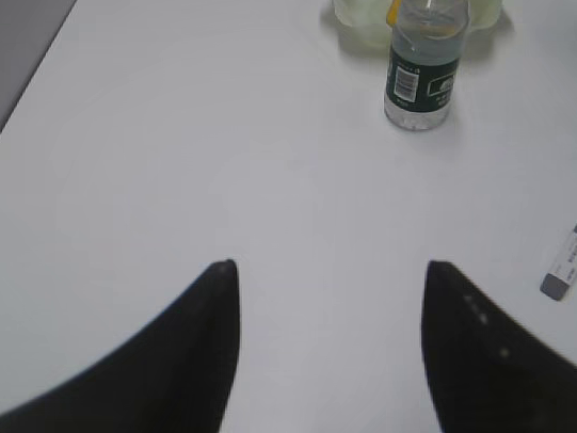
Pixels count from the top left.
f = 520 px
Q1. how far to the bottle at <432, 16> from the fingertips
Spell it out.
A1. thirty-two centimetres

